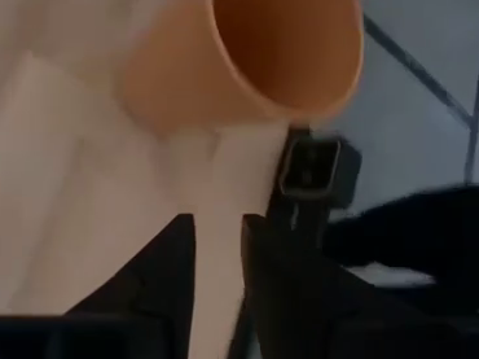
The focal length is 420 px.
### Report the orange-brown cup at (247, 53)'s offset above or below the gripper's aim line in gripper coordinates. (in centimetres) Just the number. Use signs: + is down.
-3.3

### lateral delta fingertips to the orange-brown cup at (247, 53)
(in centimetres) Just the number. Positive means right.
+2.6

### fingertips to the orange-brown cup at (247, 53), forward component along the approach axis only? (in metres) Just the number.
0.140

